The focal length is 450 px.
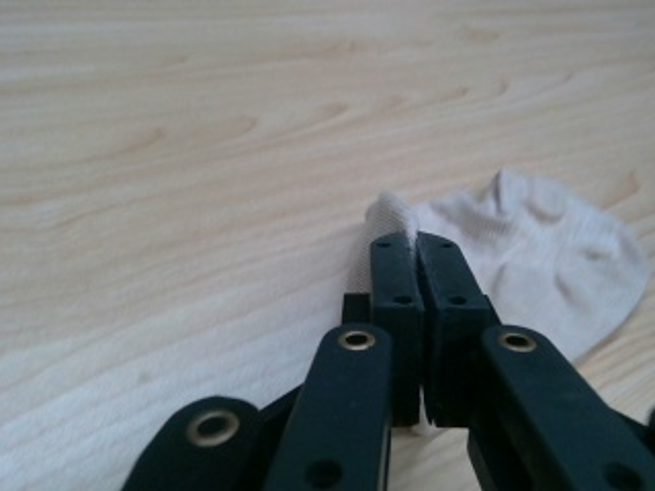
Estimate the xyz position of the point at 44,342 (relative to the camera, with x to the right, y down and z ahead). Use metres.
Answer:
(-0.085, 0.029, 0.141)

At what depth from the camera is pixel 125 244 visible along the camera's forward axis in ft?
0.550

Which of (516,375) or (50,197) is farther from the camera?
(50,197)

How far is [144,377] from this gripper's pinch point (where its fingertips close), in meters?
0.084

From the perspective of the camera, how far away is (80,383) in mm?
134

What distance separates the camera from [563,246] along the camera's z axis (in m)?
0.186

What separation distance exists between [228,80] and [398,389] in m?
0.211

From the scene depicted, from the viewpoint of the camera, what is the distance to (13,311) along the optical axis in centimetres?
14.7

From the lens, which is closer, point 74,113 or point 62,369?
point 62,369

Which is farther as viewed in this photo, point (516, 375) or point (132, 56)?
point (132, 56)

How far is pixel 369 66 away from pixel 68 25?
6.71 inches

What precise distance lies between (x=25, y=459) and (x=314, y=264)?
0.100 m

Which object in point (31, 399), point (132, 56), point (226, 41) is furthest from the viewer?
point (226, 41)

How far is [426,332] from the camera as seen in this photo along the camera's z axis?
8.3 centimetres

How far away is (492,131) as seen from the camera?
24.3cm

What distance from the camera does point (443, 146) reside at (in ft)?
0.753

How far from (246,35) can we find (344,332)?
0.835 feet

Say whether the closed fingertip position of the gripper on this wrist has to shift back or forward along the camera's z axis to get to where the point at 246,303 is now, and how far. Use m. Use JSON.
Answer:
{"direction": "forward", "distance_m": 0.044}

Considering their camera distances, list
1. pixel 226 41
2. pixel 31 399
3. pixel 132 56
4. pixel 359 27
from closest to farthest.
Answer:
pixel 31 399, pixel 132 56, pixel 226 41, pixel 359 27

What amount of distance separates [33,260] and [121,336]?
45 millimetres

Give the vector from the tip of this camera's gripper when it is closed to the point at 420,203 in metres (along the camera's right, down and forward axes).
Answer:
(0.023, -0.027, 0.087)

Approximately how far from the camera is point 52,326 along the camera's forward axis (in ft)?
0.474

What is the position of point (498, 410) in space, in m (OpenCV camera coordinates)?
(0.025, 0.024, 0.062)

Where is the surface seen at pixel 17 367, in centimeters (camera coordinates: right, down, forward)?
(-8.9, 3.5, 13.6)

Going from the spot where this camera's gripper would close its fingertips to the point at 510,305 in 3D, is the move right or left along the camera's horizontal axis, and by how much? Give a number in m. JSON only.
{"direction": "right", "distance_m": 0.051}

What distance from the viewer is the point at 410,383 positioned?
0.257ft

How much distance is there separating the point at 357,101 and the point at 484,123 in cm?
7.4
